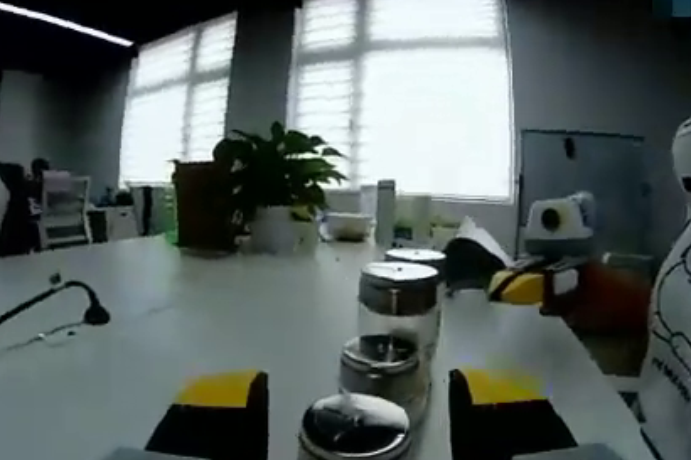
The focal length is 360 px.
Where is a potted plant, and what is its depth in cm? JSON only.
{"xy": [280, 171], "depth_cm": 97.8}
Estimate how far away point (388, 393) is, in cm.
17.3
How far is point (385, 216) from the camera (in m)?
1.260
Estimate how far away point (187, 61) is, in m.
3.156
